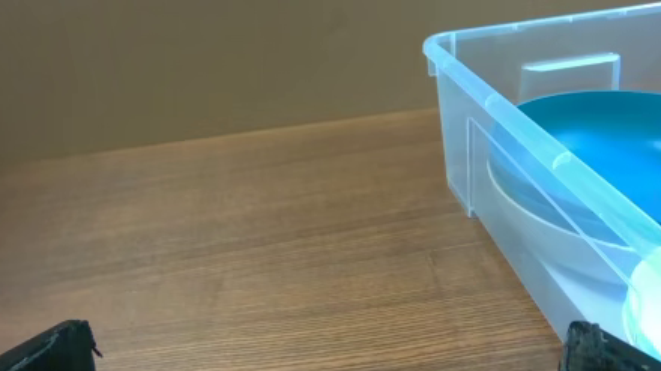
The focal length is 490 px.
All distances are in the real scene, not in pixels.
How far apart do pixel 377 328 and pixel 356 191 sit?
171mm

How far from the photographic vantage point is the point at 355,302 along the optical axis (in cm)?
34.2

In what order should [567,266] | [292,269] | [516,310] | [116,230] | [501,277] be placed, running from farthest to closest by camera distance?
[116,230], [292,269], [501,277], [516,310], [567,266]

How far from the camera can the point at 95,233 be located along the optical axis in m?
0.458

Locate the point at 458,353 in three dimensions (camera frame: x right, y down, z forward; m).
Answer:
(0.077, 0.101, 0.295)

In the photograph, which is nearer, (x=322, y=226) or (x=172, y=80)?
(x=322, y=226)

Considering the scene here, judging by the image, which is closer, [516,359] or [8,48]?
[516,359]

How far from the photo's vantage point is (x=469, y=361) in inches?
11.42

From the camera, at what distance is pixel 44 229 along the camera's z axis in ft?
1.565

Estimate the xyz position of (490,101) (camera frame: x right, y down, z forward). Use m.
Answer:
(0.095, -0.050, 0.288)

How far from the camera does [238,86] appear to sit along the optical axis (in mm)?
587

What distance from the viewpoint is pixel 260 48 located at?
565 millimetres

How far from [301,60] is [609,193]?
43.8cm

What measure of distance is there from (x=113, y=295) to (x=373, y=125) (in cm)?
34.3

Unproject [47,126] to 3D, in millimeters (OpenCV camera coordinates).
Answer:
(-350, -73, 598)

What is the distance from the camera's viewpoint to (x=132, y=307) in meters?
0.366

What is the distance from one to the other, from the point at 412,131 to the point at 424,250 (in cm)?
21.3

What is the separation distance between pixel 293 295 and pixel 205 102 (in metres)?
0.326

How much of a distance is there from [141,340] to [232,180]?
0.693ft

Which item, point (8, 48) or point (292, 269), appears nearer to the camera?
point (292, 269)

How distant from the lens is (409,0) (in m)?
0.549

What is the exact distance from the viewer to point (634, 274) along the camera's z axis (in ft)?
0.600

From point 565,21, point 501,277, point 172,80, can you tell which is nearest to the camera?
point 501,277
